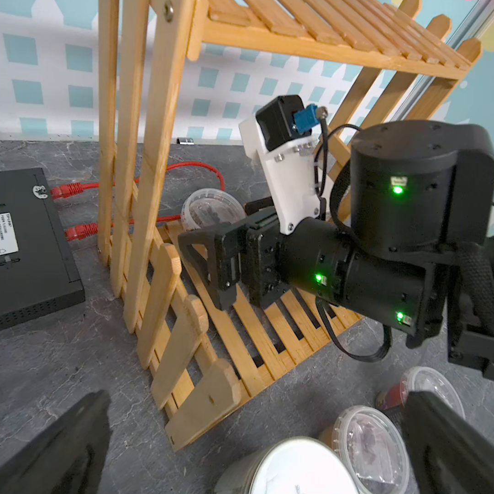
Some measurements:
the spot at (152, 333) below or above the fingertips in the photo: above
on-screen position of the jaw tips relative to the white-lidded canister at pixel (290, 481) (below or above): above
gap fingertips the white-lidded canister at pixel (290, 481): 13.8 cm
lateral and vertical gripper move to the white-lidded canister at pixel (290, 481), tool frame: 2.3 cm to the right; 12.8 cm down
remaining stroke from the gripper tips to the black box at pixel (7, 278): 16.3 cm
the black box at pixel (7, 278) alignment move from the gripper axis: 21.6 cm to the left; 6.2 cm down
